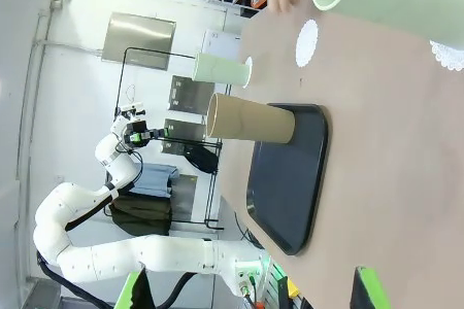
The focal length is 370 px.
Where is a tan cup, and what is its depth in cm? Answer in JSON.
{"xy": [234, 117], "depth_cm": 66.2}
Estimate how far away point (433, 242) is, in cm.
33.8
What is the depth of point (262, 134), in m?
0.691
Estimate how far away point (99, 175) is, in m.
4.283
